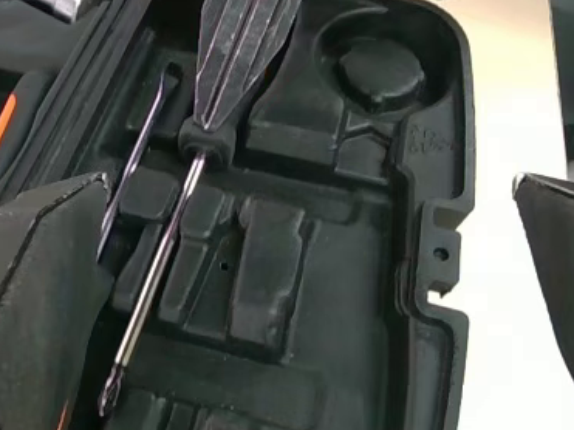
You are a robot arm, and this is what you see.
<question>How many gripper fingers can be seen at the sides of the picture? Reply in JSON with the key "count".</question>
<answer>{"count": 2}</answer>
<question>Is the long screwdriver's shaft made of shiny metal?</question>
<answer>Yes, it looks like shiny metal</answer>
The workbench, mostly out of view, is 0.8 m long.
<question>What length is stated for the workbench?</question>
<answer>0.8 m</answer>
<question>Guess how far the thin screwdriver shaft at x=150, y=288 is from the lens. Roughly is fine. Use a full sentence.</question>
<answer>The thin screwdriver shaft at x=150, y=288 lies at roughly 0.20 m from the camera.</answer>
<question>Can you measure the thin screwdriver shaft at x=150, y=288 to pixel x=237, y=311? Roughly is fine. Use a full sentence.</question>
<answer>The distance separating the thin screwdriver shaft at x=150, y=288 and pixel x=237, y=311 is roughly 0.03 m.</answer>
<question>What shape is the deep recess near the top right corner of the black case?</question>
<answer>Round</answer>
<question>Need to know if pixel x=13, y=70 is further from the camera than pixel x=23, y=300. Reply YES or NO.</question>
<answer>YES</answer>
